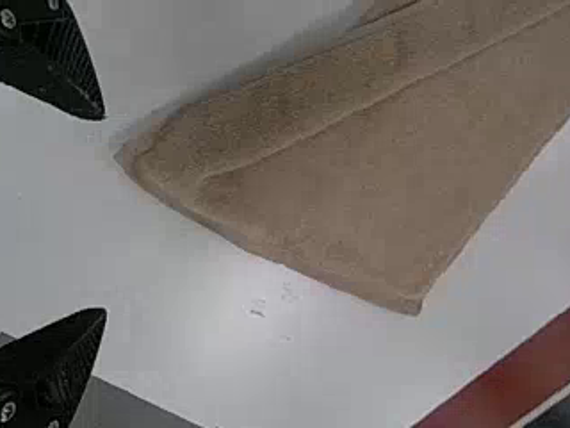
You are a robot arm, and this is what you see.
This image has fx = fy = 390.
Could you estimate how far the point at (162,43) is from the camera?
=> Looks like 23.2 centimeters.
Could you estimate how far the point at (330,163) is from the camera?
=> Looks like 30.5 centimeters.
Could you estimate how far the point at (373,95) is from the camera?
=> Looks like 28.2 centimeters.
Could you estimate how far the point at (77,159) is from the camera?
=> Looks like 24.3 centimeters.
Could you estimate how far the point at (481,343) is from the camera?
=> Looks like 47.3 centimeters.
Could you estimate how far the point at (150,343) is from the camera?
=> Looks like 32.4 centimeters.
